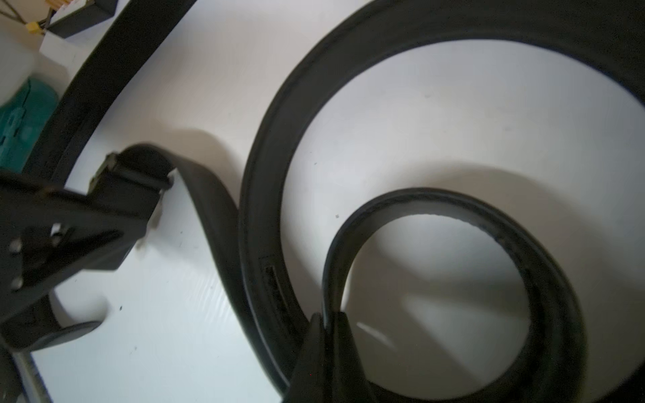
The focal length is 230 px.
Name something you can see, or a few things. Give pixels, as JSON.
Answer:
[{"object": "inner coil", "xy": [453, 206]}]

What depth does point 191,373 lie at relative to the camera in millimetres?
151

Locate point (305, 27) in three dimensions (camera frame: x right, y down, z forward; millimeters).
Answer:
(-13, -112, 158)

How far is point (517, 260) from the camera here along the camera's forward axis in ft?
0.306

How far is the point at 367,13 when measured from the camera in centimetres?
11.0

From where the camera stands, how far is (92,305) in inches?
7.93

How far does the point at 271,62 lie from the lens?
6.49 inches

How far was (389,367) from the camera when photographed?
10.6 cm

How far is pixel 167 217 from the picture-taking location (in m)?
0.181

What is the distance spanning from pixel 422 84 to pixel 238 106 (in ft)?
0.420

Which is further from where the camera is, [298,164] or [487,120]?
[298,164]

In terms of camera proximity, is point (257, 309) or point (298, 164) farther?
point (298, 164)

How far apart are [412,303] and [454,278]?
0.071 feet

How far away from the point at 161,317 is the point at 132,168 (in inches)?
4.09

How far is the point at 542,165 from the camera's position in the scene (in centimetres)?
9.8

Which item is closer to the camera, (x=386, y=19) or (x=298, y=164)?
(x=386, y=19)

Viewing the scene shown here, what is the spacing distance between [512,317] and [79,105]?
0.392m

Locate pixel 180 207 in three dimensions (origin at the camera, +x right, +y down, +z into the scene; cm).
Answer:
(-11.2, 0.6, 17.7)
